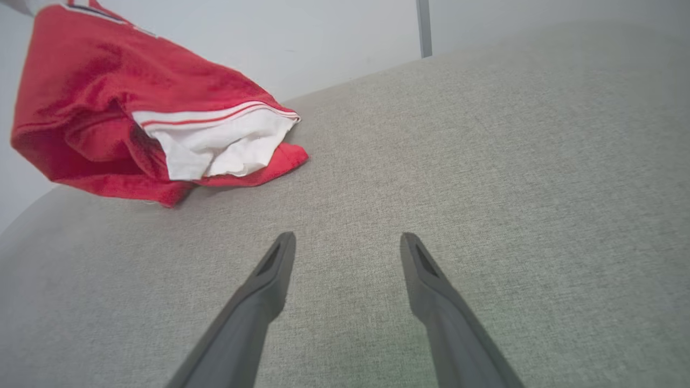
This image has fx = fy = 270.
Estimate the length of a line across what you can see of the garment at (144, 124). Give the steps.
Real size: about 15.9 cm
Endpoints: (108, 197), (183, 47)
Size in the image = sqrt((183 - 108)^2 + (197 - 47)^2) = 168 px
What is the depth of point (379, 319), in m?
0.154
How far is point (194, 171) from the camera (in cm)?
23.9
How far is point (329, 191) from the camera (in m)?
0.224
